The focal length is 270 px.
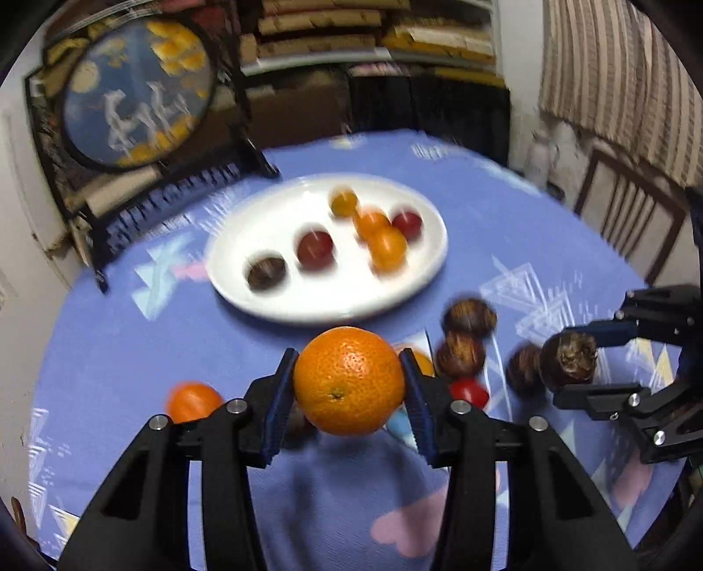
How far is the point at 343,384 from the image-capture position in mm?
91

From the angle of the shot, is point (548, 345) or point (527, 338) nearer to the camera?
point (548, 345)

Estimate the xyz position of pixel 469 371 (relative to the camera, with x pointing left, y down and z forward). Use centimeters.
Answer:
(-8.4, 5.7, 16.6)

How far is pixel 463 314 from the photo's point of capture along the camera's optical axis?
7.81 inches

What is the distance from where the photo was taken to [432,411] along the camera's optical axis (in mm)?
76

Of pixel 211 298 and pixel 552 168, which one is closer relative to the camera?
pixel 211 298

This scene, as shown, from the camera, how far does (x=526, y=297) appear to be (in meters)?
0.225

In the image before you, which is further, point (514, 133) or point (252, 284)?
point (514, 133)

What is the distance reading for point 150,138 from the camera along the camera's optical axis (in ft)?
1.004

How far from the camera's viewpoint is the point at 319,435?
0.523 feet

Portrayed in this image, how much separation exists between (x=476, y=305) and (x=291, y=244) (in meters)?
0.206

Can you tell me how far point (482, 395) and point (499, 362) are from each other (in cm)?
5.1

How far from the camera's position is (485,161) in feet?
1.529

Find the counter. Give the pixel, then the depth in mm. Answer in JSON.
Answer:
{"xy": [132, 334], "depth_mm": 227}

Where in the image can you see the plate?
[273, 308]

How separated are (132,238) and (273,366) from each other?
392 millimetres

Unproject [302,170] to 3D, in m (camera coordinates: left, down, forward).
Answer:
(0.088, -0.234, 0.491)

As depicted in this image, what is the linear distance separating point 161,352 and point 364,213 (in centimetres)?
25.3

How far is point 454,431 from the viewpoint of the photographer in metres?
0.069
